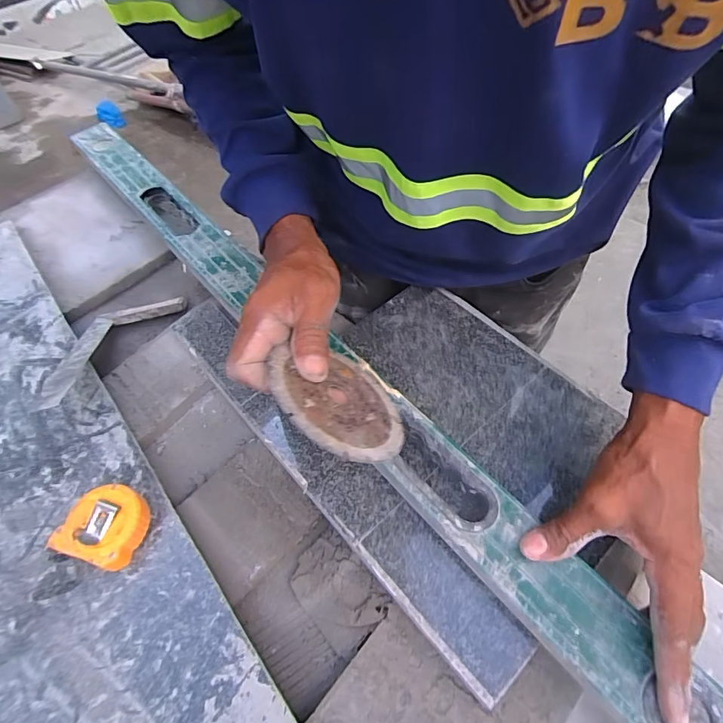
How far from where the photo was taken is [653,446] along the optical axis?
0.282 m

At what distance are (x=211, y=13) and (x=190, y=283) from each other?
313 mm

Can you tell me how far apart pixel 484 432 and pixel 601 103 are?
0.261m

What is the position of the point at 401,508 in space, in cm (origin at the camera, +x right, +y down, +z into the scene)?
(3.3, 12.1, 35.9)

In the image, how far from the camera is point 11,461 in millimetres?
388

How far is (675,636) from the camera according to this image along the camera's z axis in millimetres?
259

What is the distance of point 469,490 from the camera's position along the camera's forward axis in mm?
351

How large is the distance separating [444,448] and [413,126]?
23.8 centimetres

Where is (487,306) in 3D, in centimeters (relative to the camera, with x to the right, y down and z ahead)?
(14.7, -6.4, 50.6)

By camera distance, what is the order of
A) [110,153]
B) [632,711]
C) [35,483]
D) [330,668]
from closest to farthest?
[632,711]
[330,668]
[35,483]
[110,153]

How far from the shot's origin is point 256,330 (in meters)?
0.286

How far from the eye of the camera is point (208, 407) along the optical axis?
458mm

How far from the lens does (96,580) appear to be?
1.101 ft

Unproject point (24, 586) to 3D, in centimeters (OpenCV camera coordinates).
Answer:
(-25.8, 17.2, 33.3)

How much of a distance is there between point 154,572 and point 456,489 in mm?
249

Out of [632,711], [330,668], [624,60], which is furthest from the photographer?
[330,668]

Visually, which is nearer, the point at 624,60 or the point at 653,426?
the point at 624,60

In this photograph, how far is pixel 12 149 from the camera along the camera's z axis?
2186 mm

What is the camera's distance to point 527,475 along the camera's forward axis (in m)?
0.368

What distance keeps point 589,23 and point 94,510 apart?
424mm

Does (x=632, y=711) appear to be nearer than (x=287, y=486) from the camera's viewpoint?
Yes

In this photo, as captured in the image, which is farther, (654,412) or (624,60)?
(654,412)

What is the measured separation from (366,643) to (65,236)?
0.618 meters
